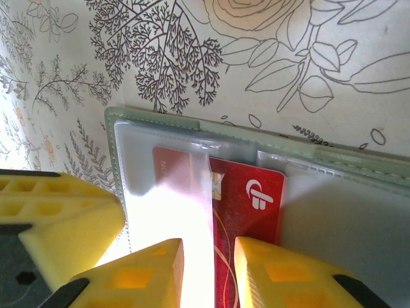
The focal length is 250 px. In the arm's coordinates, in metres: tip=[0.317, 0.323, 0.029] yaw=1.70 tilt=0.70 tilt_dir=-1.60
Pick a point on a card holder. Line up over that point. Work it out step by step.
Card holder: at (114, 144)
Going straight down, the gripper lands at: (224, 236)
Gap right in the picture ≈ -0.079 m
Gap up in the picture ≈ 0.024 m
Picture right, in the arm's axes = (cos(yaw), sin(yaw)) = (cos(1.70), sin(1.70)) = (-0.129, 0.992)
Picture up, in the arm's axes = (-sin(yaw), cos(yaw)) = (-0.992, -0.129)
Move = gap right · picture right + gap up · picture up = -0.079 · (-0.129, 0.992) + 0.024 · (-0.992, -0.129) = (-0.014, -0.081) m
Goal = tip + move = (0.317, 0.323) + (-0.014, -0.081) = (0.303, 0.242) m
Distance to move = √((-0.014)² + (-0.081)²) = 0.082 m
Lined up already (within 0.02 m)? 0.082 ≥ 0.02, so no
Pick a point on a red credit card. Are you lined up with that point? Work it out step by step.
Red credit card: at (253, 192)
Going straight down, the gripper lands at: (224, 236)
Gap right in the picture ≈ 0.011 m
Gap up in the picture ≈ 0.024 m
Picture right, in the arm's axes = (cos(yaw), sin(yaw)) = (cos(1.70), sin(1.70)) = (-0.129, 0.992)
Picture up, in the arm's axes = (-sin(yaw), cos(yaw)) = (-0.992, -0.129)
Move = gap right · picture right + gap up · picture up = 0.011 · (-0.129, 0.992) + 0.024 · (-0.992, -0.129) = (-0.025, 0.008) m
Goal = tip + move = (0.317, 0.323) + (-0.025, 0.008) = (0.292, 0.331) m
Distance to move = √((-0.025)² + 0.008²) = 0.026 m
Lined up (within 0.02 m)? 0.026 ≥ 0.02, so no
